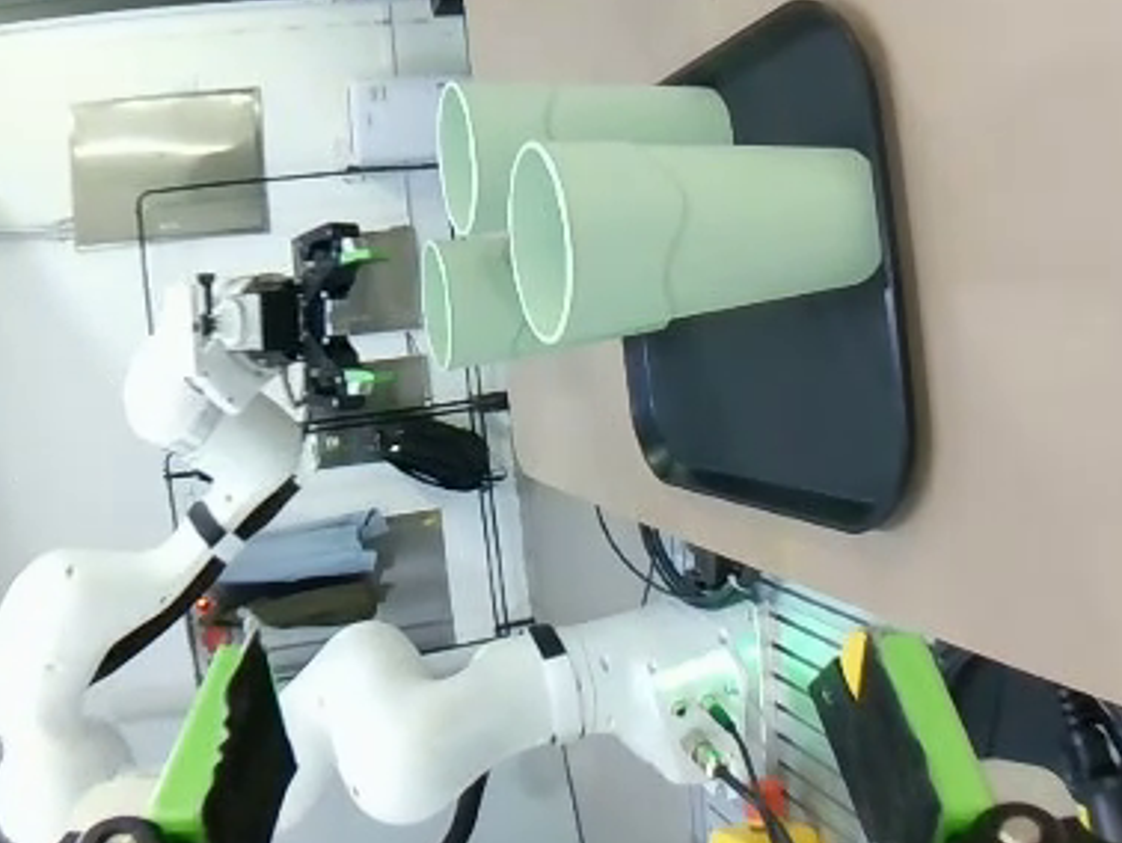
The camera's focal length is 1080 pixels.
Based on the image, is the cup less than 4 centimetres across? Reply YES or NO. NO.
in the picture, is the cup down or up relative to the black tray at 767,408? Up.
